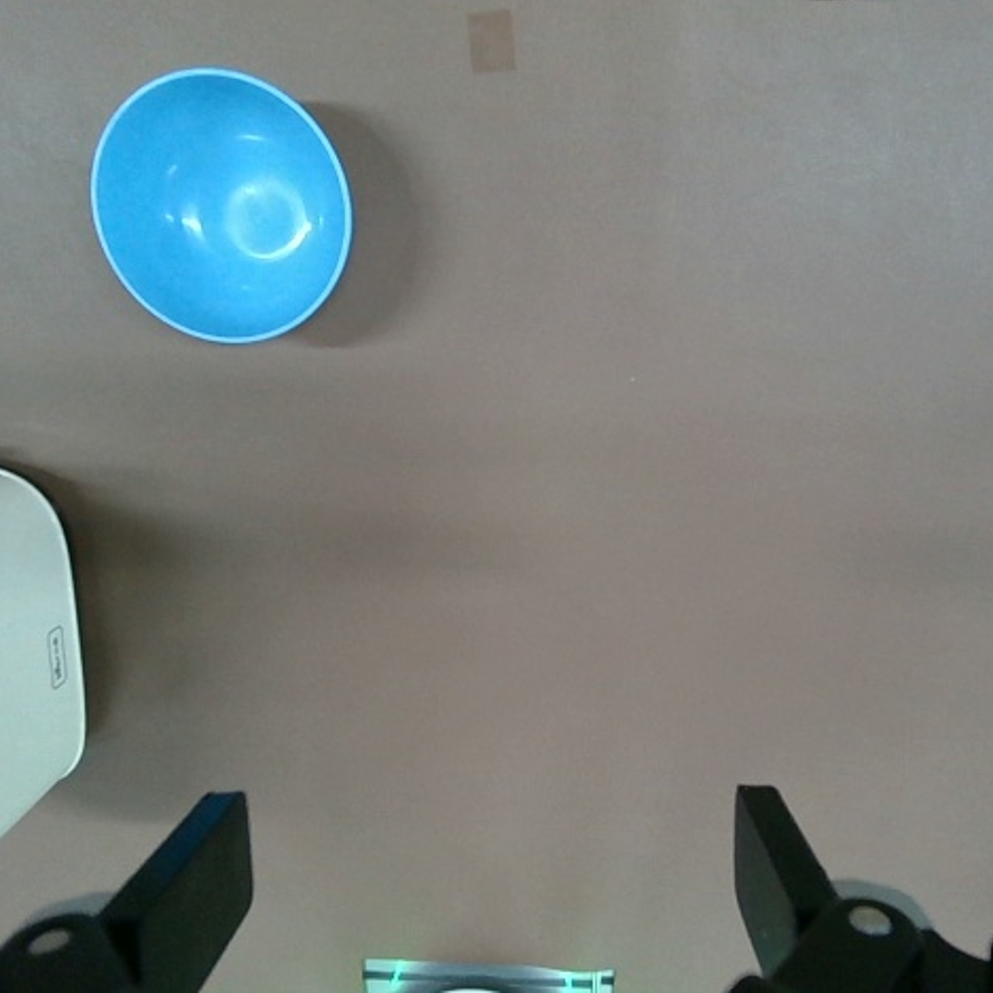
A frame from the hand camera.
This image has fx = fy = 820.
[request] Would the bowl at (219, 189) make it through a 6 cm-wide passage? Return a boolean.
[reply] False
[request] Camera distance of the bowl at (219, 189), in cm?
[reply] 45.8 cm
